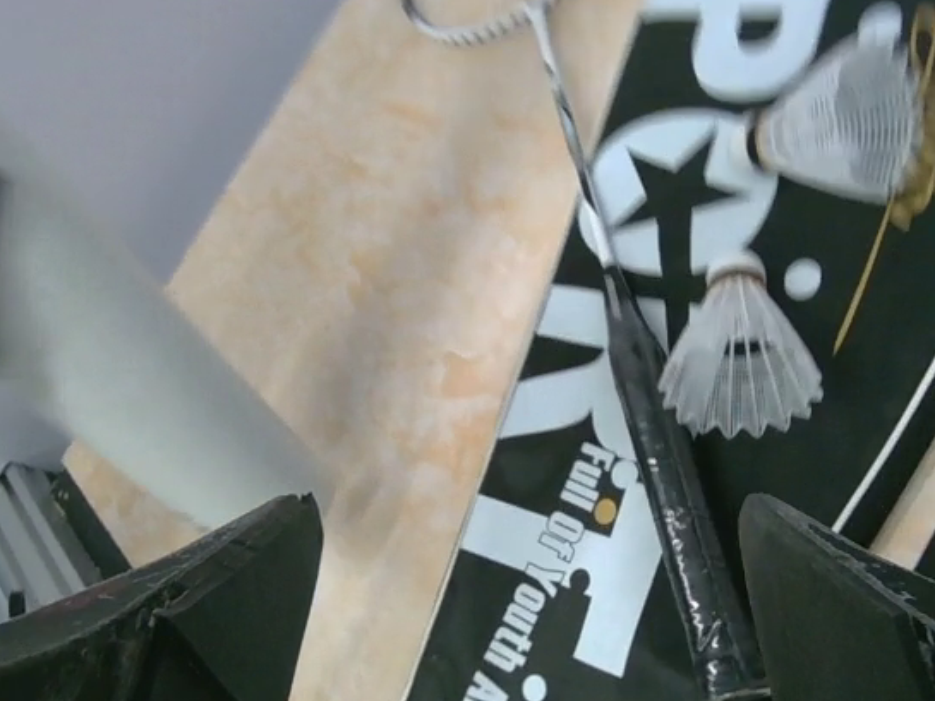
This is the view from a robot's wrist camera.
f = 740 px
Input: Reading the photo as a north-up map, which of the white shuttlecock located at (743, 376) or the racket handle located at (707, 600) would you reach first when walking in from its northern edge?
Output: the white shuttlecock
Input: If the white shuttlecock were packed so it is in the same image column as the white tube, would that mean pushing it right?
Output: no
Input: Does moving the white tube leftward, as the camera sees it, eat into the gap between it and the racket handle?
Output: no
Input: Swiping the white shuttlecock toward the gripper: left or right, from the camera's view?
Output: left
Input: Dragging the racket handle to the left in the image: away from the centre or toward the centre?
Output: toward the centre
Input: If a loop walks image rows from top to bottom, which of the white shuttlecock or the racket handle does it hit last?
Output: the racket handle
